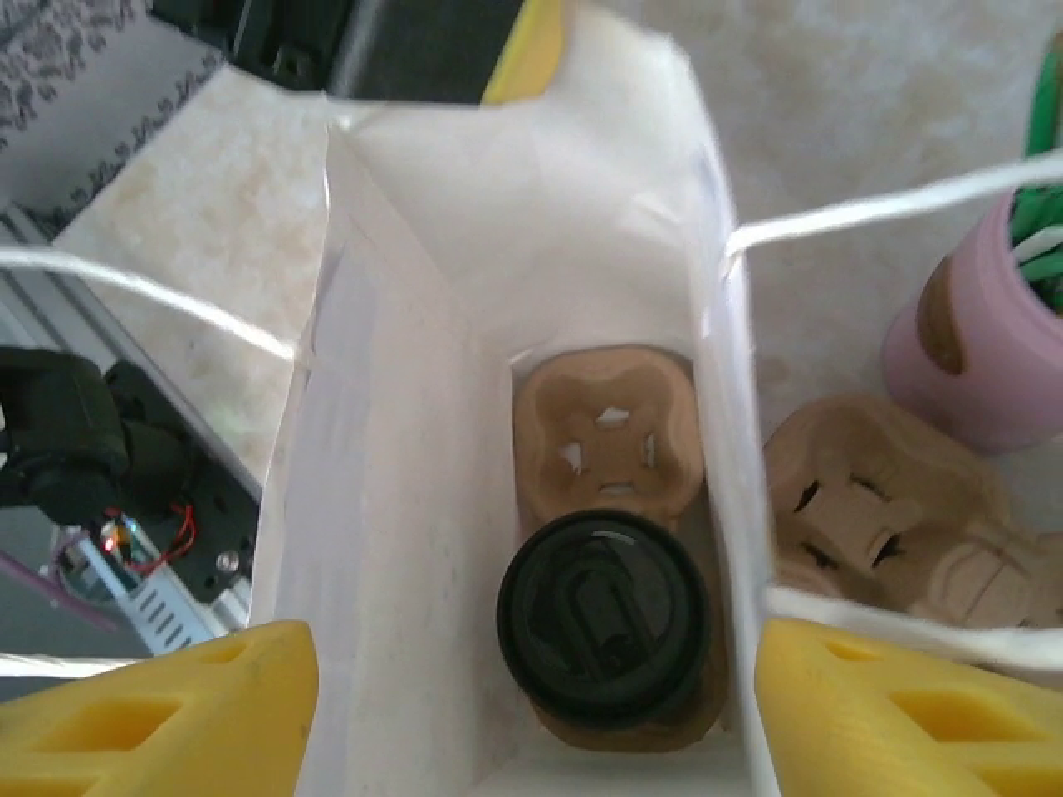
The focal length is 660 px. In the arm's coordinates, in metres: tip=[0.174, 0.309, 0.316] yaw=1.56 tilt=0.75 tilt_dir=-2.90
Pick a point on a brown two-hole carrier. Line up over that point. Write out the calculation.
Brown two-hole carrier: pixel (607, 439)
Spot straight below the gripper: (631, 609)
Offset right in the picture ≈ -0.018 m
Offset up in the picture ≈ 0.091 m
Picture right, in the arm's axes = (cos(yaw), sin(yaw)) = (cos(1.56), sin(1.56)) = (0.011, 1.000)
Picture up, in the arm's axes = (-sin(yaw), cos(yaw)) = (-1.000, 0.011)
Move = offset right × picture right + offset up × picture up = -0.018 × (0.011, 1.000) + 0.091 × (-1.000, 0.011) = (-0.091, -0.017) m
Goal = tip + move = (0.174, 0.309) + (-0.091, -0.017) = (0.083, 0.292) m
Distance to move = √((-0.091)² + (-0.017)²) = 0.093 m
Lined up already (within 0.02 m)? 0.093 ≥ 0.02, so no
